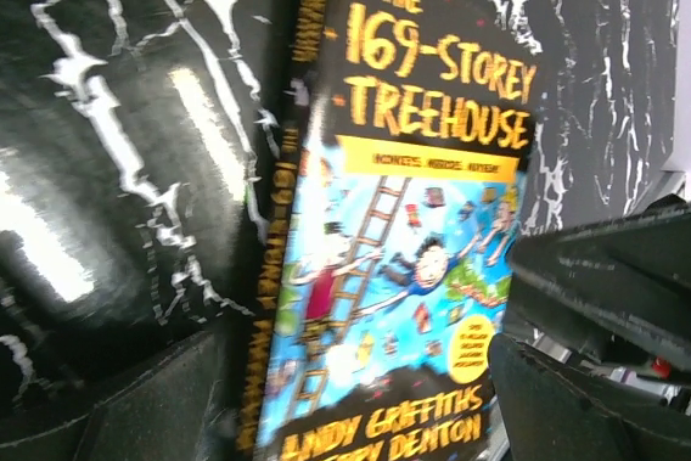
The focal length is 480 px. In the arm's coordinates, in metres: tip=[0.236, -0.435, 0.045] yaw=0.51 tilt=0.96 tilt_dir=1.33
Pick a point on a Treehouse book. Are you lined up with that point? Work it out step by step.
Treehouse book: at (410, 124)
Going straight down, the gripper lands at: (317, 334)
Error right in the image ≈ 0.040 m
Error up in the image ≈ 0.071 m
Image right, in the arm's axes = (cos(yaw), sin(yaw)) = (cos(0.51), sin(0.51)) = (0.873, 0.488)
Image up, in the arm's axes = (-sin(yaw), cos(yaw)) = (-0.488, 0.873)
Move = error right * image right + error up * image up = 0.040 * (0.873, 0.488) + 0.071 * (-0.488, 0.873) = (0.000, 0.082) m
Goal = tip + move = (0.236, -0.435) + (0.000, 0.082) = (0.236, -0.353) m
Distance to move = sqrt(0.000^2 + 0.082^2) = 0.082 m
Lined up (within 0.02 m)? 0.082 >= 0.02, so no
